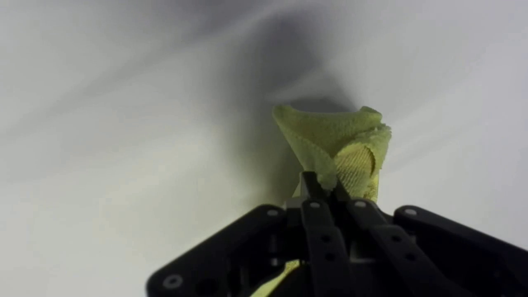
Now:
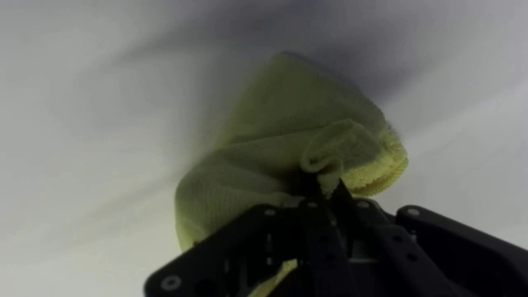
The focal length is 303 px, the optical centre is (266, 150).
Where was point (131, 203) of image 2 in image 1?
[142, 152]
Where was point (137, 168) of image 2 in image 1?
[147, 124]
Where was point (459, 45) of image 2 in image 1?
[383, 23]
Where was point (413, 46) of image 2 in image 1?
[352, 24]
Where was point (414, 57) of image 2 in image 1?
[353, 32]
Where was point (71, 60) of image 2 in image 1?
[89, 36]
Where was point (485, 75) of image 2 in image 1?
[399, 45]
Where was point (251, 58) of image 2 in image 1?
[236, 33]
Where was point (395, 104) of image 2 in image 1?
[340, 66]
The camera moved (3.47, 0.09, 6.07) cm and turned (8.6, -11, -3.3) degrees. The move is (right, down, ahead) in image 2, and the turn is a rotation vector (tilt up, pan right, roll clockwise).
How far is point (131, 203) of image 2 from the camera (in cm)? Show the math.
Match in image 1: (142, 152)
Lens distortion: small
Without the rotation = (142, 152) rotated by (-8.6, 11, 3.3) degrees = (204, 191)
Parallax in x = 204 − 131 = 73 px
Pixels from centre = 204 − 266 = -62 px
Depth = (focal length × move right − pixels from centre × move ahead) ÷ parallax = (303 × 3.47 − (-62) × 6.07) ÷ 73 = (1051.41 − (-376.34)) ÷ 73 = 1427.75 ÷ 73 = 19.6 cm
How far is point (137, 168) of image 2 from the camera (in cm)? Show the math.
Match in image 1: (147, 124)
Lens distortion: small
Without the rotation = (147, 124) rotated by (-8.6, 11, 3.3) degrees = (211, 165)
Parallax in x = 211 − 137 = 74 px
Pixels from centre = 211 − 266 = -55 px
Depth = (focal length × move right − pixels from centre × move ahead) ÷ parallax = (303 × 3.47 − (-55) × 6.07) ÷ 74 = (1051.41 − (-333.85)) ÷ 74 = 1385.26 ÷ 74 = 18.7 cm
